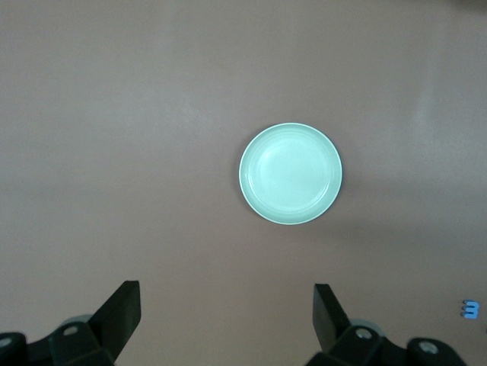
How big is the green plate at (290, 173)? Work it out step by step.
Actual size ~ 19.9 cm
Opposite edges: (239, 173), (341, 173)
Size in the image = 341 - 239 = 102 px
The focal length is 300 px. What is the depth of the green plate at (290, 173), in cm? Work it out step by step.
Depth = focal length * actual size / size in the image = 300 * 19.9 / 102 = 58.5 cm
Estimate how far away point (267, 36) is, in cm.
57.2
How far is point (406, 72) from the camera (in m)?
0.56
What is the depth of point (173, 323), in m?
0.66
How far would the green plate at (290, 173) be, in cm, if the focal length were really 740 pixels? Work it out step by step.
Depth = focal length * actual size / size in the image = 740 * 19.9 / 102 = 144.4 cm
